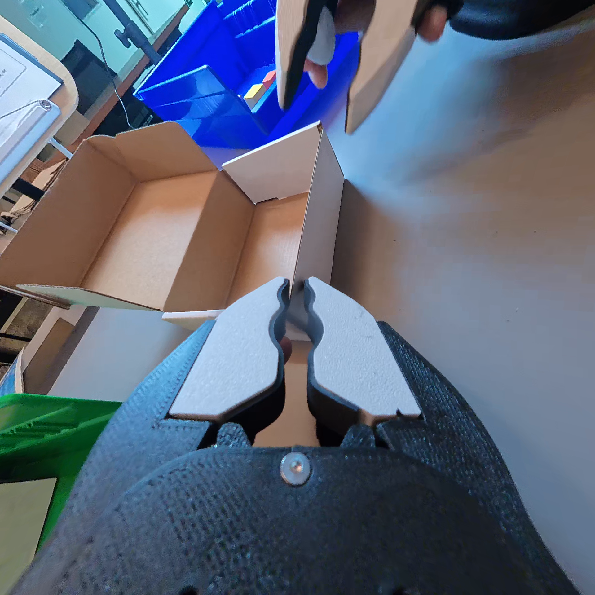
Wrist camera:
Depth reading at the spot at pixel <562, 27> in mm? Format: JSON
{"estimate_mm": 179}

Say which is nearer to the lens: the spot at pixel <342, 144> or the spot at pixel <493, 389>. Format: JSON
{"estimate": "spot at pixel <493, 389>"}

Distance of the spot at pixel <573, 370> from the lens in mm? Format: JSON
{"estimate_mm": 106}

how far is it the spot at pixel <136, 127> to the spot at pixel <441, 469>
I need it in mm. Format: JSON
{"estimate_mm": 2606}

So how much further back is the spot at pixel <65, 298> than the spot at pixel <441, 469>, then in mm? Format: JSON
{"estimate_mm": 139}

